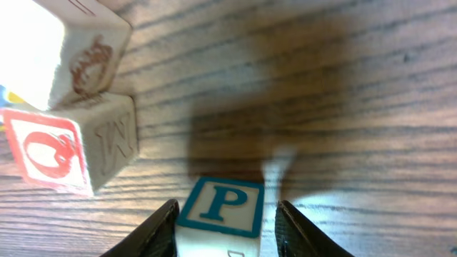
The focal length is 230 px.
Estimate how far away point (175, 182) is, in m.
0.112
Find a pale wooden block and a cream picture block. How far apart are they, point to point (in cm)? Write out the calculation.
Pale wooden block: pixel (73, 143), depth ≈ 7.5 cm
Cream picture block: pixel (219, 220), depth ≈ 8.0 cm
Offset in the image plane ≈ 5.4 cm
Depth offset = 8.0 − 7.5 = 0.5 cm
Distance = √(offset in the image plane² + depth offset²) = √(5.4² + 0.5²) = 5.4 cm
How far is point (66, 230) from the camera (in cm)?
14.6
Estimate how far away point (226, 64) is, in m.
0.085
